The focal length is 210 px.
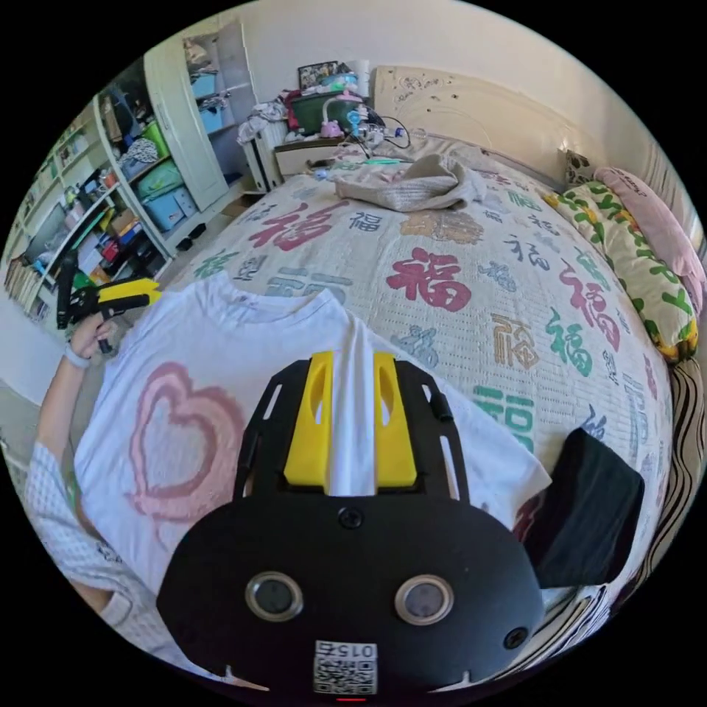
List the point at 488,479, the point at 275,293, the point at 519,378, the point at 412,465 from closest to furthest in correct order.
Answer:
the point at 412,465 < the point at 488,479 < the point at 519,378 < the point at 275,293

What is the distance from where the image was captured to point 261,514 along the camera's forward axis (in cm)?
4.3

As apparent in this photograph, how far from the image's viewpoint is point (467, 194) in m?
0.285

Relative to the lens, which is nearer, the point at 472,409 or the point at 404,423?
the point at 404,423

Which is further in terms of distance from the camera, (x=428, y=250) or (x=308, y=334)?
(x=428, y=250)

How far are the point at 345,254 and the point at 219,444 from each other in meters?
0.299

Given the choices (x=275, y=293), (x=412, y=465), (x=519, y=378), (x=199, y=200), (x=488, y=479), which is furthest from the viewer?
(x=199, y=200)

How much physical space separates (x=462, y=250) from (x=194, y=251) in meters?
1.696

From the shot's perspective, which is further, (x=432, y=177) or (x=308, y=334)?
(x=432, y=177)

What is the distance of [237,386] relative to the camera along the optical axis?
0.673 ft

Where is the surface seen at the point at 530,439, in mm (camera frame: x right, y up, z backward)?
(181, -84, -156)

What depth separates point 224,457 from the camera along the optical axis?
17.2cm

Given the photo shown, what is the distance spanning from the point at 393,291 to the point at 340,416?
165 millimetres

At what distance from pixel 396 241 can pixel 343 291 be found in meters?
0.136

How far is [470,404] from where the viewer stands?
0.182m

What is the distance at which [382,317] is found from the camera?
0.236 m

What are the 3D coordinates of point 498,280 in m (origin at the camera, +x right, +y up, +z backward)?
(0.213, 0.113, -0.249)

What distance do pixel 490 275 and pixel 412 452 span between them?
30.6 cm

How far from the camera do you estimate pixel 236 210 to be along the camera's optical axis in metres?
1.064

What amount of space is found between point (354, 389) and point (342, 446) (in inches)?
2.20

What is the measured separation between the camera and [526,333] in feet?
0.678

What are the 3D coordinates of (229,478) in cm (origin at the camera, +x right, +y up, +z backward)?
(-12.5, -12.1, -16.4)

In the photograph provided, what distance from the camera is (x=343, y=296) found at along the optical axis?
25.3 centimetres
